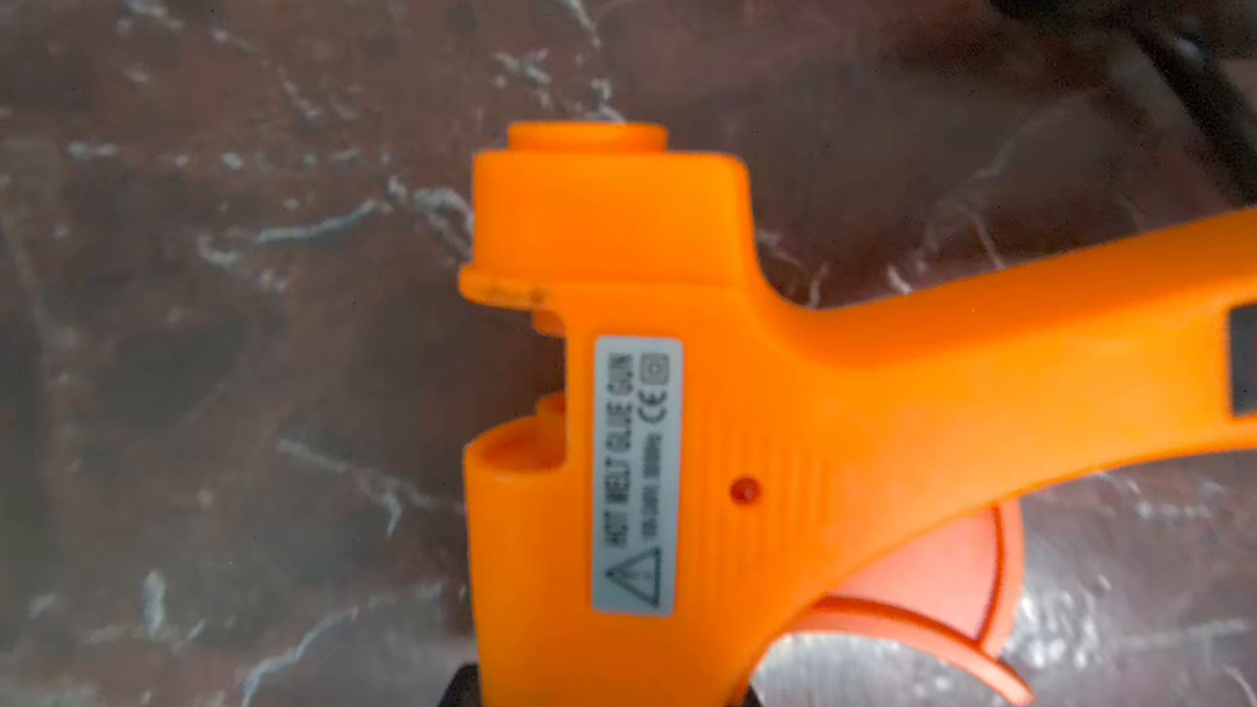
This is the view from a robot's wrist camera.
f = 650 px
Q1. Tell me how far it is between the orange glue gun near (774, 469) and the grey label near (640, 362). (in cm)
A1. Approximately 1.7 centimetres.

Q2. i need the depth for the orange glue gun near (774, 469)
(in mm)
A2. About 66 millimetres from the camera.

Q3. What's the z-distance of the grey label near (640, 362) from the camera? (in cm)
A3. Roughly 6.5 centimetres.

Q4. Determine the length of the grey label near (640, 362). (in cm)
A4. I'd say 2.8 centimetres.

